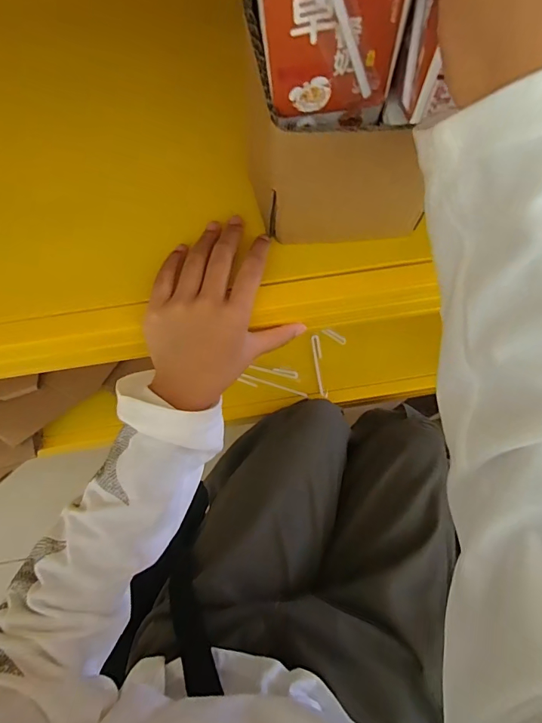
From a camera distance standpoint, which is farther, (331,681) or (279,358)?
(279,358)

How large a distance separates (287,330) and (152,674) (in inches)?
14.68

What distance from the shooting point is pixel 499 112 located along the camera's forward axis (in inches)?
6.28

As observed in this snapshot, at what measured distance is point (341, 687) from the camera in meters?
0.411

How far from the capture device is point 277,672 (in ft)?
1.359

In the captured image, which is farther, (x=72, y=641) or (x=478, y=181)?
(x=72, y=641)

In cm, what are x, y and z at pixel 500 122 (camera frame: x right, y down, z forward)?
(8.6, -8.9, 16.1)

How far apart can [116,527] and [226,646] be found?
9.03 inches

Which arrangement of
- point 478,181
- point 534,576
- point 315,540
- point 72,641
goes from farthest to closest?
point 315,540, point 72,641, point 534,576, point 478,181

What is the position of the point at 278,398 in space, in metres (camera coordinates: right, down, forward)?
(0.013, 0.059, 0.679)

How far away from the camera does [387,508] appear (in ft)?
1.779

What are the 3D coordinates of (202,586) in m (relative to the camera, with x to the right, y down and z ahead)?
(-0.076, 0.252, 0.480)

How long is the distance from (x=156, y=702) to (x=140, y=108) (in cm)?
68.7

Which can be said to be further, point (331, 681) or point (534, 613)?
point (331, 681)

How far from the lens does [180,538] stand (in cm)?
55.6

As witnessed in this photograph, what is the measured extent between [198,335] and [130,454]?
0.326ft

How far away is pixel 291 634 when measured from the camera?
445 millimetres

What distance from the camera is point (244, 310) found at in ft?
1.001

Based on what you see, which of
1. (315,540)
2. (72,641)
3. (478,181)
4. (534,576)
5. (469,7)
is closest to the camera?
(469,7)

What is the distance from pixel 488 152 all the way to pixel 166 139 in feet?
1.983

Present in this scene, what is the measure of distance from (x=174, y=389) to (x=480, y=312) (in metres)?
0.205

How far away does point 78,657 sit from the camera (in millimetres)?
299

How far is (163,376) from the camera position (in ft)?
1.023
